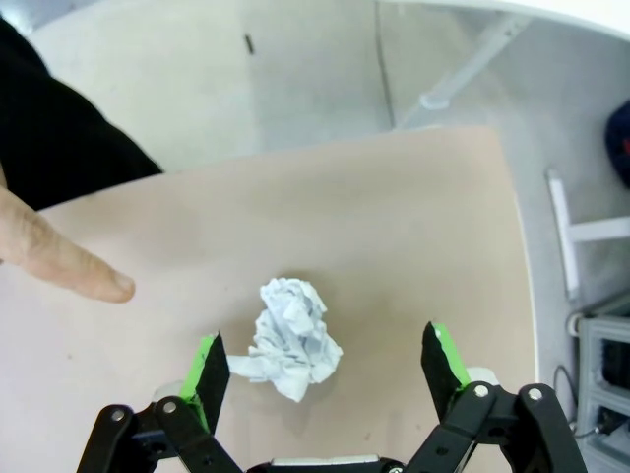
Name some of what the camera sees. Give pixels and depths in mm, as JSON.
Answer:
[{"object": "table", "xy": [413, 218], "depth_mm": 204}, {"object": "crumpled white paper ball", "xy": [293, 338], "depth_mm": 164}]

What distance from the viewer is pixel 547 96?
4.014ft

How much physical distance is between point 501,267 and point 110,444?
0.731ft

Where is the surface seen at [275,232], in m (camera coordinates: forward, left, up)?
(0.197, 0.021, 0.007)

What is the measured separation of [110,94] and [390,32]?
103.8cm

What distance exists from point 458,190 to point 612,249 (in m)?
1.58

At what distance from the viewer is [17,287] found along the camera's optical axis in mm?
180

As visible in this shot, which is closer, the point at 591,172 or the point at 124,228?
the point at 124,228

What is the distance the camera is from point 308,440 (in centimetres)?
19.3

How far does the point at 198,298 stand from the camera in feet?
0.63

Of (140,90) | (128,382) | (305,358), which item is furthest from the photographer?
(140,90)

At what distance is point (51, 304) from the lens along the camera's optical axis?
18.2 cm

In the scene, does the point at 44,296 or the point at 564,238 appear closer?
the point at 44,296

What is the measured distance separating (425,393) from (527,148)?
1.33 metres

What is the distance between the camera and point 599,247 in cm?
118.3

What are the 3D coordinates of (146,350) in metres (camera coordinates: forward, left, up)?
(0.187, 0.097, -0.061)

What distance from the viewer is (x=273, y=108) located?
1.10m

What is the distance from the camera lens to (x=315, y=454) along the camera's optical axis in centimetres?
19.3
